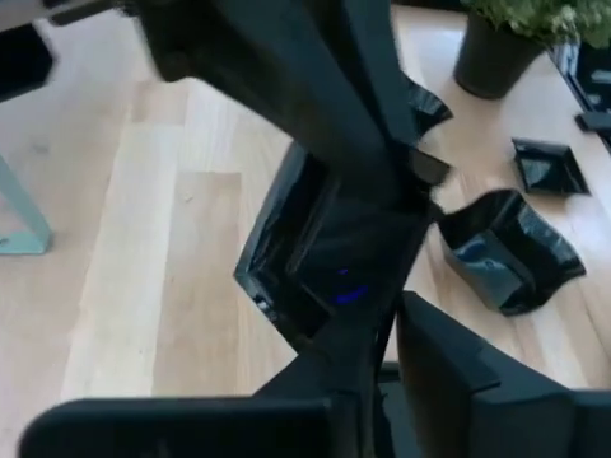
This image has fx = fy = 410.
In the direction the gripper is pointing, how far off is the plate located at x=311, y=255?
0.9 cm
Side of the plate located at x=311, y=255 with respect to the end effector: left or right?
Left
